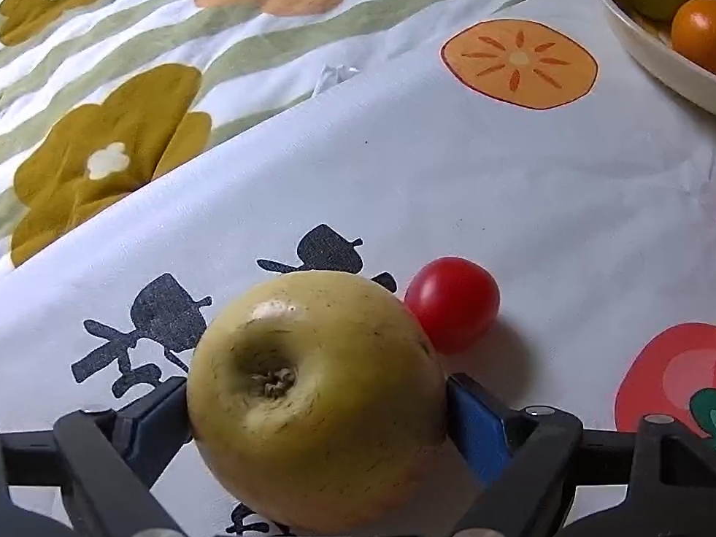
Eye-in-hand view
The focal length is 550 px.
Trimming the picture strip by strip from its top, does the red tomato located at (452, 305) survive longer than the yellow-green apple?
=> no
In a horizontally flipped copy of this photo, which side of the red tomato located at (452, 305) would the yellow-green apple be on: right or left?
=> right
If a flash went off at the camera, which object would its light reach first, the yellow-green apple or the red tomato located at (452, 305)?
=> the yellow-green apple
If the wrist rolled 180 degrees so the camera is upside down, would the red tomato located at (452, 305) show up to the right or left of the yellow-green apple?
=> left
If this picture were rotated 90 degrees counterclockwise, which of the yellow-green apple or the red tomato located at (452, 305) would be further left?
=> the red tomato
